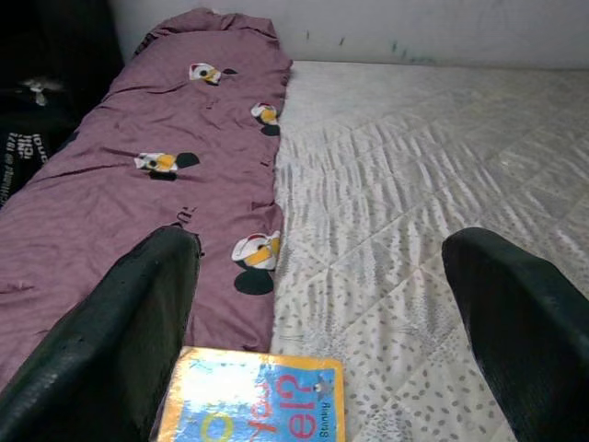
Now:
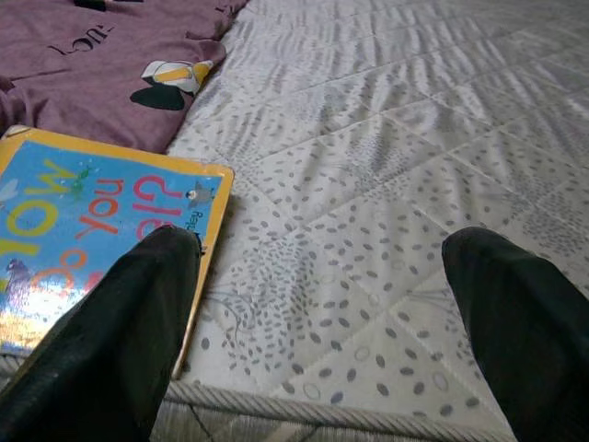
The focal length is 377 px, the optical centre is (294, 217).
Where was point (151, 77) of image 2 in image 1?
[243, 261]
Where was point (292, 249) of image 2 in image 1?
[392, 419]
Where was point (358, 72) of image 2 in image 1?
[391, 221]
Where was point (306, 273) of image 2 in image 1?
[408, 440]
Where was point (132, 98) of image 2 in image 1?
[236, 288]
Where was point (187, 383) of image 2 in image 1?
out of view
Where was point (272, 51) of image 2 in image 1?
[318, 204]
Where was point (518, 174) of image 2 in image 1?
hidden
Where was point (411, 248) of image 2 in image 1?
[476, 407]
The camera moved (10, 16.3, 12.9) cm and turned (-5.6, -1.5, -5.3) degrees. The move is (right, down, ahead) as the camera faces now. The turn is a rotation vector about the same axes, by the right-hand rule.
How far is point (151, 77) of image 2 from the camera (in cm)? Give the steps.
Match in image 1: (243, 261)
Lens distortion: small
Corrected for the turn = (243, 261) rotated by (5.6, 1.5, 5.3) degrees = (251, 220)
Shift in y = 220 - 77 = 143 px
Pixels from centre = 220 - 217 = 3 px
Depth = (focal length · move down - pixels from centre · move ahead) / shift = (377 · 16.3 - 3 · 12.9) / 143 = (6145.1 - 38.7) / 143 = 6106.4 / 143 = 42.7 cm
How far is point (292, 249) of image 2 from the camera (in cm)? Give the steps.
Match in image 1: (392, 419)
Lens distortion: small
Corrected for the turn = (392, 419) rotated by (5.6, 1.5, 5.3) degrees = (381, 383)
Shift in y = 383 - 249 = 134 px
Pixels from centre = 383 - 217 = 166 px
Depth = (focal length · move down - pixels from centre · move ahead) / shift = (377 · 16.3 - 166 · 12.9) / 134 = (6145.1 - 2141.4) / 134 = 4003.7 / 134 = 29.9 cm
